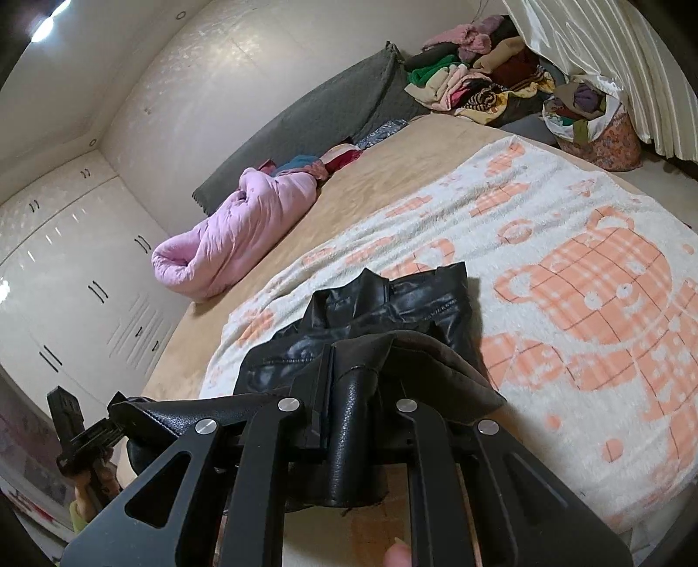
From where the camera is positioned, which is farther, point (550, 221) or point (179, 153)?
point (179, 153)

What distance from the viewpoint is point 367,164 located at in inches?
51.92

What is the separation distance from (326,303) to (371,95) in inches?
70.75

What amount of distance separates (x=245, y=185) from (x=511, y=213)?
1327 millimetres

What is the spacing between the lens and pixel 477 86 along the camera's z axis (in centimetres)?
107.2

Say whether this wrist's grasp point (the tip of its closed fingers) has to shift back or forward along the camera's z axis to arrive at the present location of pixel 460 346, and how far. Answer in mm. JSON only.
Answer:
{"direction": "forward", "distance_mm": 149}

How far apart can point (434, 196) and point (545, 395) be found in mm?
536

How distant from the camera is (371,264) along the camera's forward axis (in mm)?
560

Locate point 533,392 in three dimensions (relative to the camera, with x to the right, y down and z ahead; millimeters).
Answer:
(184, 104, 204)

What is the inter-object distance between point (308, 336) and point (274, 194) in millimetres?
926

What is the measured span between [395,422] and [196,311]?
1.491 meters

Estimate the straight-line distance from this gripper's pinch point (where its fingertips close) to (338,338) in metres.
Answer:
0.275

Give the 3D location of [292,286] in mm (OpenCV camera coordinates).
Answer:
(-145, -1, 697)

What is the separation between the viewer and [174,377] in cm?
85.4

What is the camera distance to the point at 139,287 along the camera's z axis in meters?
2.051

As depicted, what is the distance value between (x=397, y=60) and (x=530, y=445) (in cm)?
220.5

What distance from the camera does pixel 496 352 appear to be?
26.5 cm

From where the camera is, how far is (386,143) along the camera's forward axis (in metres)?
1.441

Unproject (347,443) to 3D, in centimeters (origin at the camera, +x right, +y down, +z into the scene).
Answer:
(0.0, 4.6, 7.0)

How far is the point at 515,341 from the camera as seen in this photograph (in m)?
0.255

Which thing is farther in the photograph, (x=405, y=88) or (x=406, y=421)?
(x=405, y=88)

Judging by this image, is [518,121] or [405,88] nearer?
[518,121]

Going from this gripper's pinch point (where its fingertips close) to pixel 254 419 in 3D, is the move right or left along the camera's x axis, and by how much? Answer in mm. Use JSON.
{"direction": "left", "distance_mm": 29}

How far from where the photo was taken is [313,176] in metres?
1.502

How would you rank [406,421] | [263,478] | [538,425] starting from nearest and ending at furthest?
[263,478]
[406,421]
[538,425]

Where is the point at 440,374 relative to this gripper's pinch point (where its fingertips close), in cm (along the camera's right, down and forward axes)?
(4.8, 0.9, 0.1)

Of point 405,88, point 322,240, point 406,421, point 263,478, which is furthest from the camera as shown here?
point 405,88
